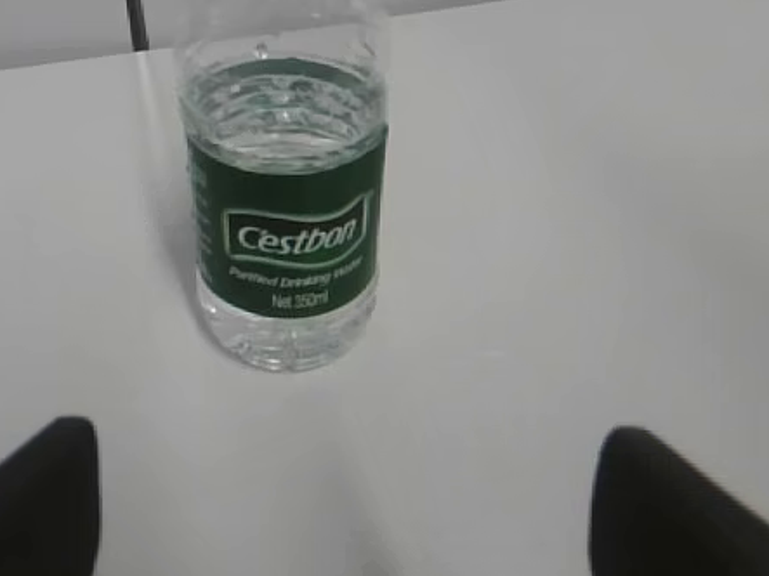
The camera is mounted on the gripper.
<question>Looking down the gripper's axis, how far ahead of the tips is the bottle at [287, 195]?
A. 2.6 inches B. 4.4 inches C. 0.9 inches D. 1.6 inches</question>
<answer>B.</answer>
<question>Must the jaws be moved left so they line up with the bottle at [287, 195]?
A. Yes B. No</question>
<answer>A.</answer>
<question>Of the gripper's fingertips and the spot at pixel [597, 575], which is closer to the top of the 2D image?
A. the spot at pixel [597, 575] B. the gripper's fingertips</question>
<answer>B.</answer>
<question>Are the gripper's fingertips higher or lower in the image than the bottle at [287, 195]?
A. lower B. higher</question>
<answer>A.</answer>
